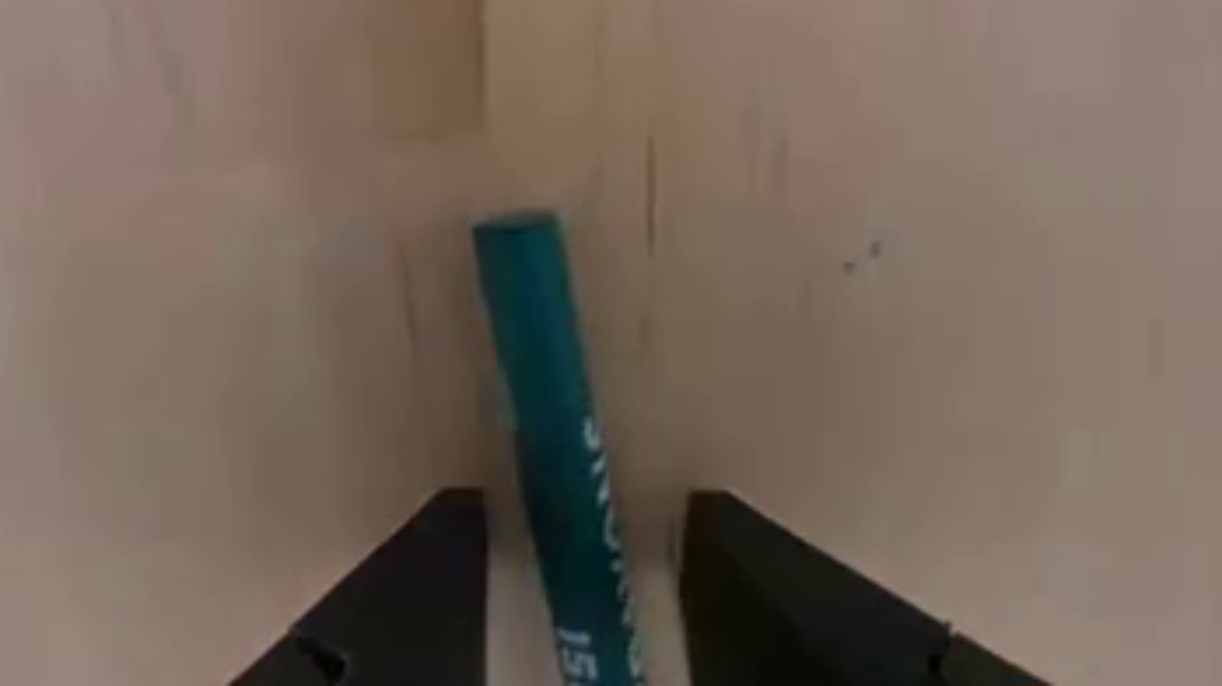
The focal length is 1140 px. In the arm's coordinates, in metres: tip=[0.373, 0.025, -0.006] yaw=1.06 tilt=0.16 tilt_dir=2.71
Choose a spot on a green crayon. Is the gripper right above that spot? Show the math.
Green crayon: pixel (579, 575)
Going straight down, the gripper lands at: (602, 534)
Error right in the picture ≈ -0.003 m
Error up in the picture ≈ -0.001 m
Picture right, in the arm's axes = (cos(yaw), sin(yaw)) = (cos(1.06), sin(1.06)) = (0.489, 0.872)
Picture up, in the arm's axes = (-sin(yaw), cos(yaw)) = (-0.872, 0.489)
Move = error right · picture right + error up · picture up = -0.003 · (0.489, 0.872) + (-0.001) · (-0.872, 0.489) = (-0.001, -0.003) m
New position = tip + move = (0.373, 0.025) + (-0.001, -0.003) = (0.372, 0.022) m
Distance to move = √((-0.001)² + (-0.003)²) = 0.003 m
Lined up (within 0.02 m)? 0.003 < 0.02, so yes
